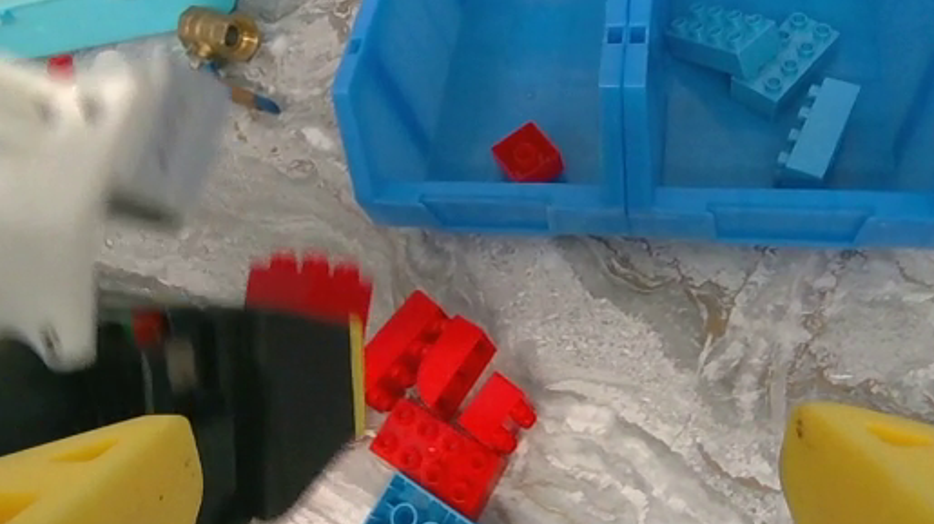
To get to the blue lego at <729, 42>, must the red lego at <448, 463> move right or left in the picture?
right

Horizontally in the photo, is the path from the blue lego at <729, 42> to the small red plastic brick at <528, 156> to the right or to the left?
left

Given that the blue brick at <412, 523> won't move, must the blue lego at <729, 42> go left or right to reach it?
left

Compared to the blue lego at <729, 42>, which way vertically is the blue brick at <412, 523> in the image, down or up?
down

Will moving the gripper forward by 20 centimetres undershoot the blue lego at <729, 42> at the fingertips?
yep

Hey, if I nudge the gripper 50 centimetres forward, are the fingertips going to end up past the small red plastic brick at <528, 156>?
yep

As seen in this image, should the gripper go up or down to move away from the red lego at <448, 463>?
up

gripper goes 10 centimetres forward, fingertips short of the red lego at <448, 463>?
yep

